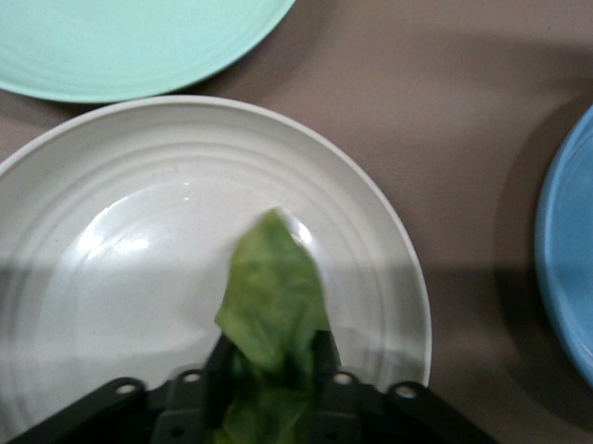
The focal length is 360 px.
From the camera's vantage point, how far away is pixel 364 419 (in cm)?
10.4

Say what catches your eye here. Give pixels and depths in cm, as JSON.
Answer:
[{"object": "lettuce", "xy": [271, 310], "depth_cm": 13.8}, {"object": "beige plate", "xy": [139, 231], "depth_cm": 15.9}]

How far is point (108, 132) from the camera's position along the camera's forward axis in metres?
0.14

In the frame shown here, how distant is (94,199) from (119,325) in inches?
2.20

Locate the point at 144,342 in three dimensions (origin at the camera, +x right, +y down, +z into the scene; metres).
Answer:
(-0.068, 0.052, 0.157)

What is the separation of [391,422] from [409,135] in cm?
13.2

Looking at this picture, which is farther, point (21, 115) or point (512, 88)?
point (512, 88)

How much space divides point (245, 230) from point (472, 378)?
0.13 m

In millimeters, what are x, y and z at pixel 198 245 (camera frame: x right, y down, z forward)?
(-45, 9, 162)

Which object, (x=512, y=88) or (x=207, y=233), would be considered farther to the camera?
(x=512, y=88)

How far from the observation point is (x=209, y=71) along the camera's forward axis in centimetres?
14.5

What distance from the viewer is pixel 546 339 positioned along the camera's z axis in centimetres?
18.4

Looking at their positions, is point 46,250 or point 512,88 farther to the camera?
point 512,88

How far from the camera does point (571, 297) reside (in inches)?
6.91

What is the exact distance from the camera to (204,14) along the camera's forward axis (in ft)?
0.55

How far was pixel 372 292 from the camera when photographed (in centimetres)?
16.1

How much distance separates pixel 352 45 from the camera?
180 millimetres

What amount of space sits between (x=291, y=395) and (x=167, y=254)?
0.08 m
